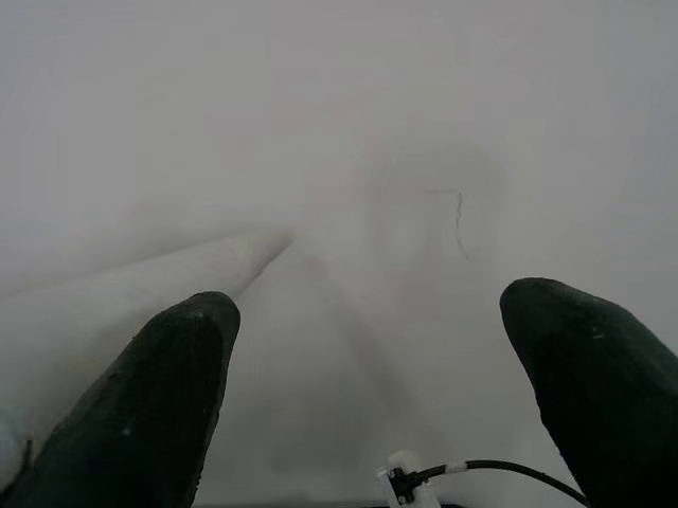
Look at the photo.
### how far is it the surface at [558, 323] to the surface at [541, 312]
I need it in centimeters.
approximately 0.6 cm

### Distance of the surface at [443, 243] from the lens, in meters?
approximately 0.458 m

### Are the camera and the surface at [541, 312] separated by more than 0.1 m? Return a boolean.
false

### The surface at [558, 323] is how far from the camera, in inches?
approximately 3.1 in

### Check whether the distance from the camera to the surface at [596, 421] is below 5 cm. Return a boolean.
false

